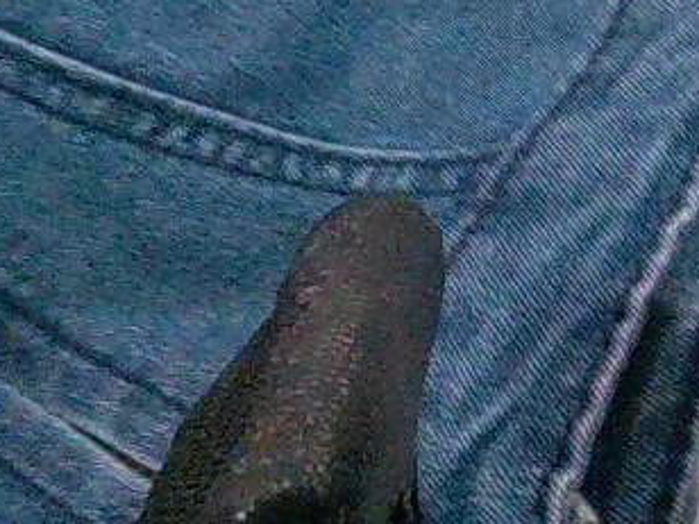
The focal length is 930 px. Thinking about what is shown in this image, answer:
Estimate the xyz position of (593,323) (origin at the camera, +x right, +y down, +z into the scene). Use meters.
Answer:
(0.034, 0.009, 0.126)

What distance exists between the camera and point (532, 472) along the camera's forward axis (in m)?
0.12

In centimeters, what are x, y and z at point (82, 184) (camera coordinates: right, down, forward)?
(-4.1, -1.2, 15.1)

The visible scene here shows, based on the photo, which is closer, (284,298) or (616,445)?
(284,298)

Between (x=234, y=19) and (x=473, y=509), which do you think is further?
(x=234, y=19)

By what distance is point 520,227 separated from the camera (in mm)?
142

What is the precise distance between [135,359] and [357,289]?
0.07 metres

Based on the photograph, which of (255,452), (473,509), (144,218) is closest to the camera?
(255,452)

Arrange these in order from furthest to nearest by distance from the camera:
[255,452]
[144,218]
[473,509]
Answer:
[144,218] → [473,509] → [255,452]

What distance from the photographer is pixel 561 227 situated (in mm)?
138

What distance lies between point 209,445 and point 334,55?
10.7 centimetres

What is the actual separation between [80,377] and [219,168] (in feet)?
0.12

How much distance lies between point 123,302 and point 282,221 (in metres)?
0.03

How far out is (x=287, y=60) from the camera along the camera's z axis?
158mm

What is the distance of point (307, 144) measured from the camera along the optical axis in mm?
156

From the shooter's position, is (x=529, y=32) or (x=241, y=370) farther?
(x=529, y=32)

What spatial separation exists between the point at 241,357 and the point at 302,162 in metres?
0.09

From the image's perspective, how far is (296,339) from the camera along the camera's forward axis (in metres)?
0.07

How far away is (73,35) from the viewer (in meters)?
0.15

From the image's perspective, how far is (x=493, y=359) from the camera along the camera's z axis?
0.425 feet

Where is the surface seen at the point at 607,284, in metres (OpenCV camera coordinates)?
(0.037, 0.004, 0.129)

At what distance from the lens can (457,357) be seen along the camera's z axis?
0.13 metres
